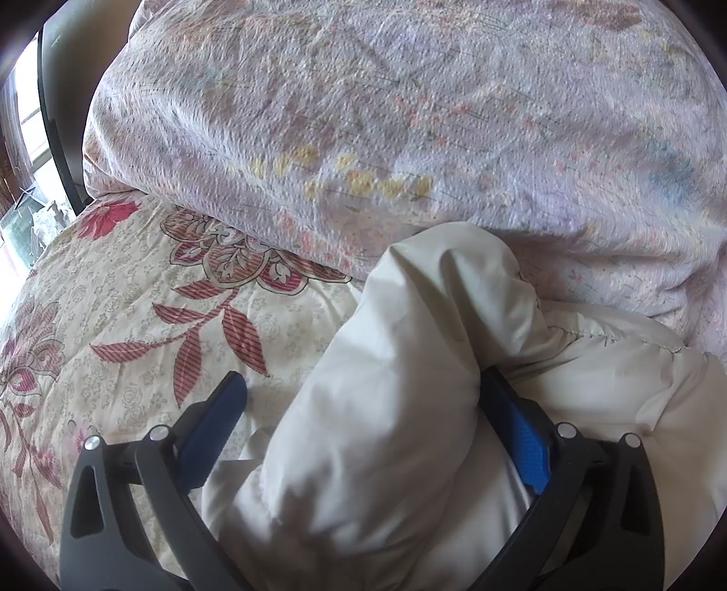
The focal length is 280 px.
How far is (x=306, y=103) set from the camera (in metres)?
0.104

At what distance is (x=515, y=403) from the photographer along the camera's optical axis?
0.271 feet

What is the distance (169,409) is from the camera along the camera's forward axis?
0.096 meters

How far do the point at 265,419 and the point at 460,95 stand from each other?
0.168m

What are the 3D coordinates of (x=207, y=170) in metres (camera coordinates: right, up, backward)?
(-0.086, 0.070, -0.126)

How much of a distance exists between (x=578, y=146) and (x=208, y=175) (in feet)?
0.641

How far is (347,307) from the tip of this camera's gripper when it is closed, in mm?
31

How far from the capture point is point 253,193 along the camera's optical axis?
128mm

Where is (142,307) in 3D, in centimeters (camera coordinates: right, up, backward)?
(-12.2, -0.6, -12.0)

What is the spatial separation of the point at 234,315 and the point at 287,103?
4.17 inches

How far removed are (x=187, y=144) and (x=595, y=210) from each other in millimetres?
217

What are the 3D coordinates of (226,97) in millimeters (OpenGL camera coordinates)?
(-69, 101, -102)

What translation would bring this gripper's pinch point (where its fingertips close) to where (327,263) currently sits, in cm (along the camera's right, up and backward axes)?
(-1.8, 5.2, -1.3)

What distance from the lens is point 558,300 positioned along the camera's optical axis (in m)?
0.125

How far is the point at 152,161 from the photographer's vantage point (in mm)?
124

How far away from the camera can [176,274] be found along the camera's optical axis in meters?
0.135

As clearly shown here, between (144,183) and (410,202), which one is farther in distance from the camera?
(144,183)

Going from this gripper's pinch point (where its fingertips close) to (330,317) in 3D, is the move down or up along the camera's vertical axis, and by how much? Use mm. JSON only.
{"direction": "up", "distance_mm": 25}

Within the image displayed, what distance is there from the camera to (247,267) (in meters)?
0.145

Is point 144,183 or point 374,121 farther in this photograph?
point 144,183

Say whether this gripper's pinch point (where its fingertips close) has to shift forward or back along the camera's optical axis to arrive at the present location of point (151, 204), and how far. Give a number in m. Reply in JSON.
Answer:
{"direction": "forward", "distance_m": 0.033}

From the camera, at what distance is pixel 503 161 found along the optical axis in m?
0.103

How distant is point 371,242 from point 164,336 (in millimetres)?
114

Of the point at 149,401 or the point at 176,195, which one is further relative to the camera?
the point at 176,195

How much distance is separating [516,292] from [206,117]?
16.3cm
